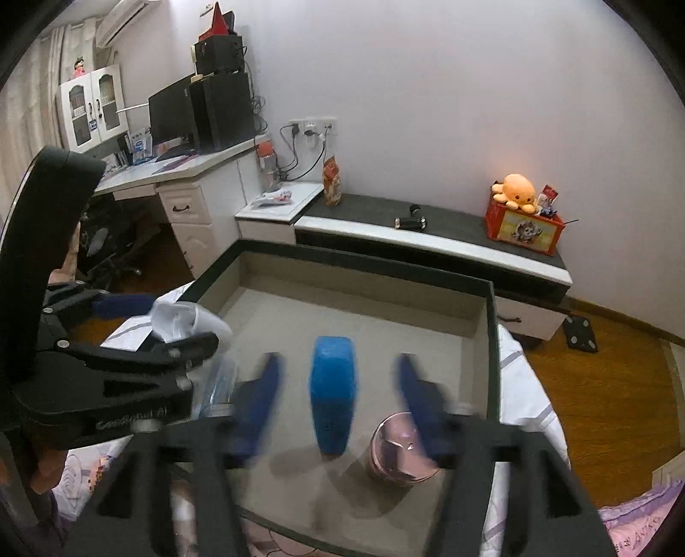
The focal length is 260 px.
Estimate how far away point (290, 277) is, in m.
0.292
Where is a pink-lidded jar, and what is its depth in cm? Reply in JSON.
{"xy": [398, 459], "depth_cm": 11.9}
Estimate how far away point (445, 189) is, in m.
1.066
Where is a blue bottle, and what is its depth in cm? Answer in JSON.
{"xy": [334, 378], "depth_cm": 10.2}
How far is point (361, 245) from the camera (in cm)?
99.0
